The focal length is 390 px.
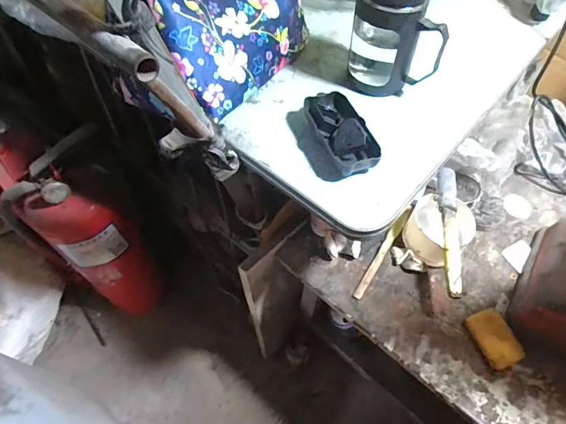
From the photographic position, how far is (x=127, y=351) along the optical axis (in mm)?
897

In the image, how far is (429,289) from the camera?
20.80 inches

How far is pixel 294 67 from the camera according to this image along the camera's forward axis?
510 millimetres

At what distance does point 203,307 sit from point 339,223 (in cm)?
65.0

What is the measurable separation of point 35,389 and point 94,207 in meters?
0.263

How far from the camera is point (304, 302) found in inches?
27.07

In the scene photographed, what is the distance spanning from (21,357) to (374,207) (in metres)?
0.752

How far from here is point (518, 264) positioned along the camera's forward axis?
21.54 inches

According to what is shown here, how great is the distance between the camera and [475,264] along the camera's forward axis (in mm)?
552

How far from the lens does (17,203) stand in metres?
0.614

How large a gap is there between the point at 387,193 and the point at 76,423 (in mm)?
532

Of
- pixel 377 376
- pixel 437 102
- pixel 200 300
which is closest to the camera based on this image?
pixel 437 102

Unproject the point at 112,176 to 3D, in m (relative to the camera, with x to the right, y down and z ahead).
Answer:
(-0.353, -0.076, 0.864)

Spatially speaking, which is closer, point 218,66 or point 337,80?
point 218,66

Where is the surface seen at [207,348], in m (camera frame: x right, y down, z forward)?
(-0.161, 0.299, 0.892)

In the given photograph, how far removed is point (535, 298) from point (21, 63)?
0.952 m

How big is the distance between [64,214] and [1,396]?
0.252 m

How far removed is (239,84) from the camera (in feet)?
1.430

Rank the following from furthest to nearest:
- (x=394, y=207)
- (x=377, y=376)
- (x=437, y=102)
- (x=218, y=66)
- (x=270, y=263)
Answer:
(x=377, y=376) > (x=270, y=263) > (x=437, y=102) > (x=218, y=66) > (x=394, y=207)

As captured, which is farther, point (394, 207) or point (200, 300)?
point (200, 300)

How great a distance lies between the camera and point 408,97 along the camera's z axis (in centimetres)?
47.6

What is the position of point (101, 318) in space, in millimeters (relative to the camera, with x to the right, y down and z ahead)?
(-392, 233, 912)

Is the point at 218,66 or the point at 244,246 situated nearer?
the point at 218,66
